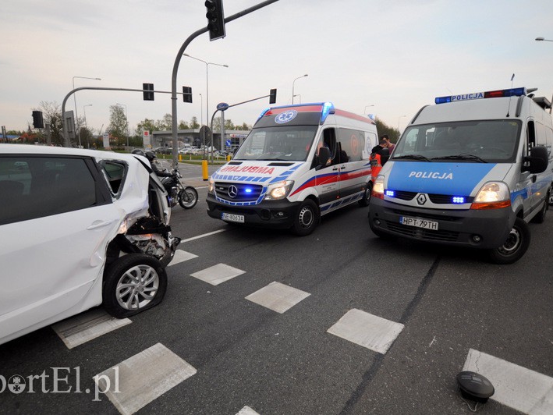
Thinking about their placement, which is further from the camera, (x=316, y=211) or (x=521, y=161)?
(x=316, y=211)

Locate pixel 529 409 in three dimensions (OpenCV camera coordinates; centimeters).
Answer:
(168, 134, 214)

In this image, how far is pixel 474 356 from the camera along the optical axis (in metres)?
2.70

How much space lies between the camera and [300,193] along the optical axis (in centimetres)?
586

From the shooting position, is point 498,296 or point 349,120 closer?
point 498,296

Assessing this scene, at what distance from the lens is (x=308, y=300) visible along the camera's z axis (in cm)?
368

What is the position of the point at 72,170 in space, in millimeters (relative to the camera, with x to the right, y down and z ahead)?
(-1847, -335, 2966)

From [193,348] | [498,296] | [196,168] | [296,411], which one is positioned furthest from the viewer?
[196,168]

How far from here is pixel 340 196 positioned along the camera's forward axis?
7289 mm

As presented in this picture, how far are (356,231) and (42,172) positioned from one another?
531 centimetres

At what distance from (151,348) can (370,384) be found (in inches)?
71.8

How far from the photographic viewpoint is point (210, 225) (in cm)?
718

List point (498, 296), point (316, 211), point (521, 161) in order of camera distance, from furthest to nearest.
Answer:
point (316, 211) > point (521, 161) > point (498, 296)

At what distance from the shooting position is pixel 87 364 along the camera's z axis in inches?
103

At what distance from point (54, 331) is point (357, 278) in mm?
3367

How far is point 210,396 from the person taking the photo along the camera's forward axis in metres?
2.27

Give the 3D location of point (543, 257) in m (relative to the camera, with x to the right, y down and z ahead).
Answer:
(4.21, 0.78, 5.10)

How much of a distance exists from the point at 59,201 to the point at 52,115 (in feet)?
121

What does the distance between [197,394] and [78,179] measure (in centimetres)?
211

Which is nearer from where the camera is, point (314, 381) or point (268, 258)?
point (314, 381)

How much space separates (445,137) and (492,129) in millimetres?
639

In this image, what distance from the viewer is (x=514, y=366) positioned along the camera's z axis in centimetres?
257

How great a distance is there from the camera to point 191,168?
2713cm
